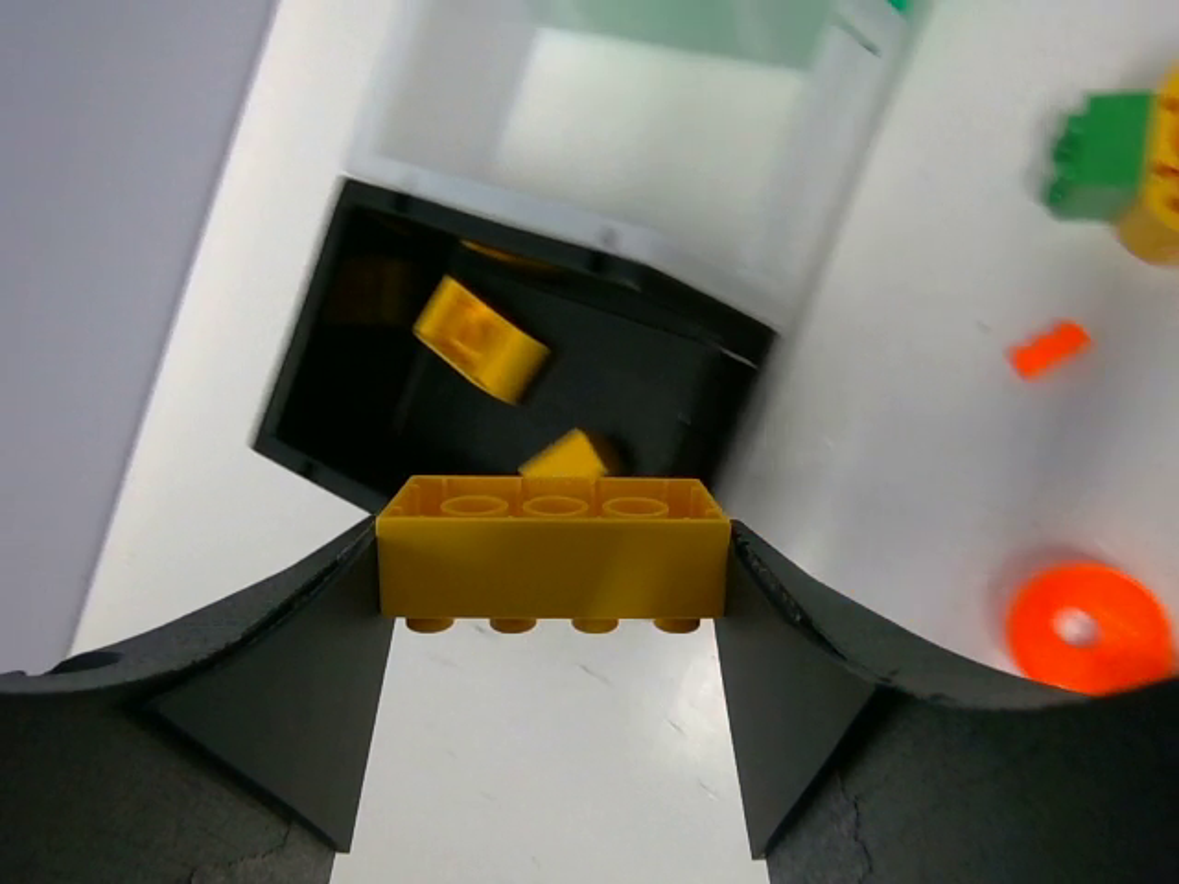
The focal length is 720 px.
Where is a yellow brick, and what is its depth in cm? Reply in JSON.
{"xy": [485, 348], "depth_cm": 32.6}
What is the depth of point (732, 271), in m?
0.255
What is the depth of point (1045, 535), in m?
0.260
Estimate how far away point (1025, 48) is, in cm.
27.1
